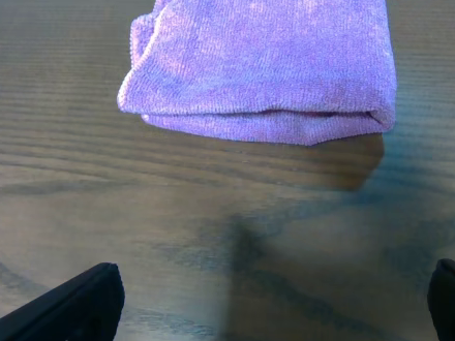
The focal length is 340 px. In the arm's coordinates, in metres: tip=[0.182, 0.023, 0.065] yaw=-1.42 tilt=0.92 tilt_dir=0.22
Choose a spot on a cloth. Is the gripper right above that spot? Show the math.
Cloth: at (263, 64)
Going straight down, the gripper lands at: (280, 297)
Offset right in the picture ≈ -0.007 m
Offset up in the picture ≈ 0.114 m
Picture right, in the arm's axes = (cos(yaw), sin(yaw)) = (cos(-1.42), sin(-1.42)) = (0.150, -0.989)
Picture up, in the arm's axes = (-sin(yaw), cos(yaw)) = (0.989, 0.150)
Move = offset right · picture right + offset up · picture up = -0.007 · (0.150, -0.989) + 0.114 · (0.989, 0.150) = (0.112, 0.024) m
New position = tip + move = (0.182, 0.023) + (0.112, 0.024) = (0.294, 0.047) m
Length of the move = √(0.112² + 0.024²) = 0.115 m
Lined up (within 0.02 m)? 0.115 ≥ 0.02, so no
